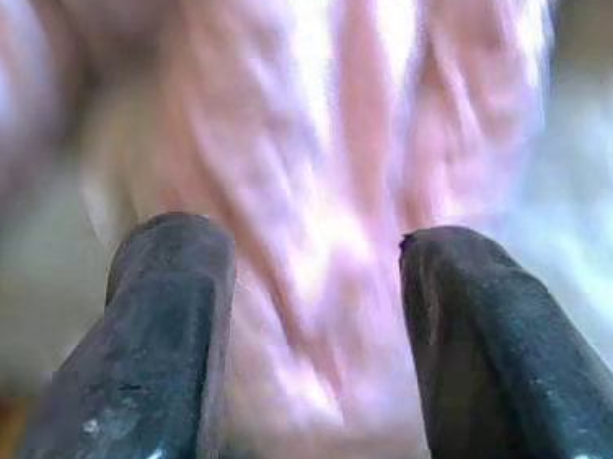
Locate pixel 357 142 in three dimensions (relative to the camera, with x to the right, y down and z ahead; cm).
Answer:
(1.9, -3.4, 25.3)

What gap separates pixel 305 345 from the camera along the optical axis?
25.3 cm

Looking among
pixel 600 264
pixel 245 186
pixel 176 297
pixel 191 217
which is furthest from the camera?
pixel 600 264

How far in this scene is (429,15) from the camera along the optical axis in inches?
10.18

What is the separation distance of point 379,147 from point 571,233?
0.339ft

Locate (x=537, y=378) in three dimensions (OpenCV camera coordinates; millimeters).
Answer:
(21, 14, 61)

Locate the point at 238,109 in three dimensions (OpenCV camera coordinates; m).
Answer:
(-0.025, -0.043, 0.234)

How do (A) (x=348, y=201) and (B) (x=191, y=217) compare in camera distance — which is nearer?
(B) (x=191, y=217)

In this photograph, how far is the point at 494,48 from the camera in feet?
0.820

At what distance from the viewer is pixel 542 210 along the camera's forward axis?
0.295 metres

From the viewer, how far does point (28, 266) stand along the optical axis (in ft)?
0.922

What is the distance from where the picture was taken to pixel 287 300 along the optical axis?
0.249 metres

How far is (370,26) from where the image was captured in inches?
9.95

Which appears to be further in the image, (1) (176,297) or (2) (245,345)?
(2) (245,345)

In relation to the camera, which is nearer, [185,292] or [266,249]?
[185,292]

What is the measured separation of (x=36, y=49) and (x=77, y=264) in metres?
0.092

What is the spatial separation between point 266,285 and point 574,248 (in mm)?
142

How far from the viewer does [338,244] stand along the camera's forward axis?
0.251m

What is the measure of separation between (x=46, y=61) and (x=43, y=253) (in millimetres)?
84

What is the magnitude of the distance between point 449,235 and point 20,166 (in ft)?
0.709

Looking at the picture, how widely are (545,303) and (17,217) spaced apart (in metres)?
0.252

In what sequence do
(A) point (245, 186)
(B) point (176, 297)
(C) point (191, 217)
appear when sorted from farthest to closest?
(A) point (245, 186), (C) point (191, 217), (B) point (176, 297)

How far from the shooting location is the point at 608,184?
11.81 inches
